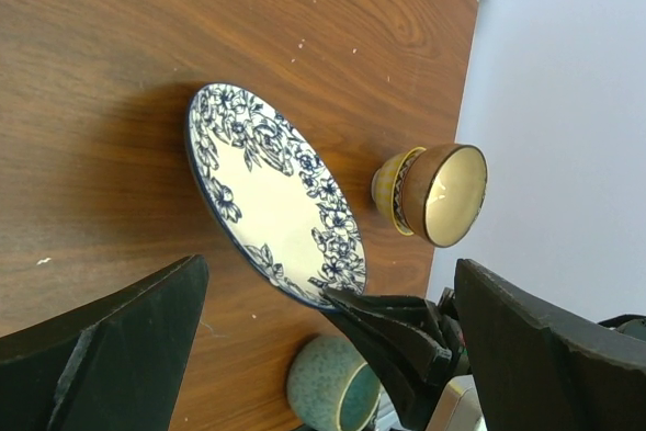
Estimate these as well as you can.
### What left-right shift would put the TCP in line with the floral plate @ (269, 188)? In meters, please. Answer in a sentence.
I'd say 0.064 metres left.

### how far till the fingertips are even with the floral plate
In meters, please. Tell me briefly.
Roughly 0.176 metres ahead of the tips.

### From fingertips to the teal mug, what's the distance? In meters, please. Tell me briefly.
Looks like 0.363 metres.

